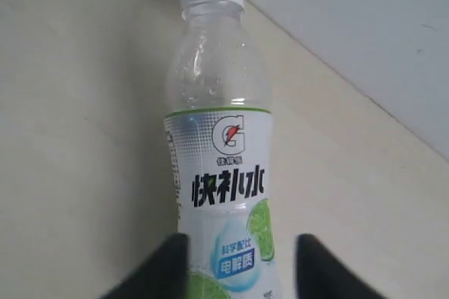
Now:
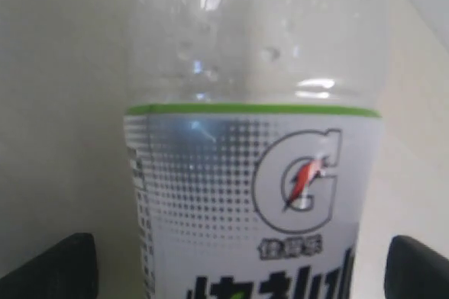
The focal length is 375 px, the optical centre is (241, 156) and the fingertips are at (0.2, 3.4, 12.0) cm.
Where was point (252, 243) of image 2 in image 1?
[214, 159]
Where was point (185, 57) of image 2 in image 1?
[184, 94]
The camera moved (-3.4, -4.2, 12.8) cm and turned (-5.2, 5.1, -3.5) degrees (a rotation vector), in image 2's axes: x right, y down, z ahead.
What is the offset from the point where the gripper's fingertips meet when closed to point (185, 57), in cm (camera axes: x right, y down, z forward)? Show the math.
Match in image 1: (184, 94)
Lens distortion: too large to triangulate
Estimated depth ≈ 14.1 cm
Right of the camera = (x - centre x) · depth / focal length = (185 - 241) · 14.1 / 375 = -2.1 cm
Down from the camera = (y - centre y) · depth / focal length = (57 - 156) · 14.1 / 375 = -3.7 cm
Offset = (right, down, depth) - fingertips = (-2.1, -3.7, 14.1) - (0.2, 3.4, 12.0) = (-2.3, -7.1, 2.1) cm
Between the fingers? no
